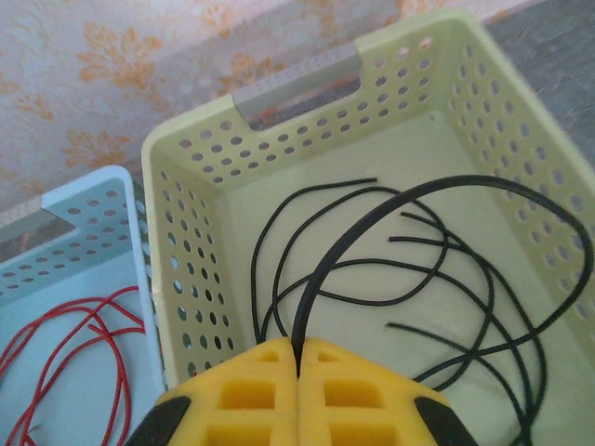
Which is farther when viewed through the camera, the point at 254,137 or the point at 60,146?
the point at 60,146

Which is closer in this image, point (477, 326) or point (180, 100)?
point (477, 326)

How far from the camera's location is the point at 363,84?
23.4 cm

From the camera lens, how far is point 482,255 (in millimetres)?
229

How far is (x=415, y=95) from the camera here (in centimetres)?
25.5

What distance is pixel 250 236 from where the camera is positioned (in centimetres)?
27.3

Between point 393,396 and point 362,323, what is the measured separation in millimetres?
174

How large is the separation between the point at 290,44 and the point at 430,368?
24.3 centimetres

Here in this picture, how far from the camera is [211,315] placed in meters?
0.225

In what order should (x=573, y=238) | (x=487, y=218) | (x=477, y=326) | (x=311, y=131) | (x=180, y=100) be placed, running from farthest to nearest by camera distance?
(x=180, y=100)
(x=311, y=131)
(x=487, y=218)
(x=477, y=326)
(x=573, y=238)

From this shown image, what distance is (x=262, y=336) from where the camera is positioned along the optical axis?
242 millimetres

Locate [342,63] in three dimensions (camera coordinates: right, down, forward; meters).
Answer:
(0.025, -0.093, 0.215)

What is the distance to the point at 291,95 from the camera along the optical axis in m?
0.225

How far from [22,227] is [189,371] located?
0.158 metres

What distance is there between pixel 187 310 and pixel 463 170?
0.201 meters

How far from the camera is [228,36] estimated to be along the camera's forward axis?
252mm

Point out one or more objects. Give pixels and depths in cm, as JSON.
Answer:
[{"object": "pale yellow perforated basket", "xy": [187, 233], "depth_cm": 22.9}]

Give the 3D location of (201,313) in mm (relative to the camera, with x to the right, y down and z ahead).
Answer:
(-58, 54, 210)
